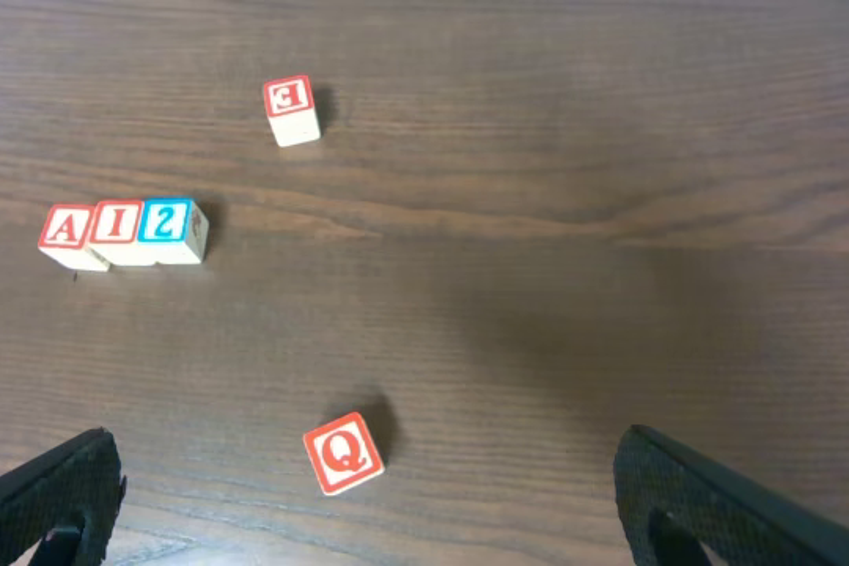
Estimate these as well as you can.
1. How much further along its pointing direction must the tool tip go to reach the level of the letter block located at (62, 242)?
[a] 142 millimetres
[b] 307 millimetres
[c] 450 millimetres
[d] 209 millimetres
d
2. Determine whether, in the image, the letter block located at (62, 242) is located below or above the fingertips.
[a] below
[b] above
b
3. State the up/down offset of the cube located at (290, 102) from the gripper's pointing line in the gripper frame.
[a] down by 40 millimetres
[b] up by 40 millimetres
b
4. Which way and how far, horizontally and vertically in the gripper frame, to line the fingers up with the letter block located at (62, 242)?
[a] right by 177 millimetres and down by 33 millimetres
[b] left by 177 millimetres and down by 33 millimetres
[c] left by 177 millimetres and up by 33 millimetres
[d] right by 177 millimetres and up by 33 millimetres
b
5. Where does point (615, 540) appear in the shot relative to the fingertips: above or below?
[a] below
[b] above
a
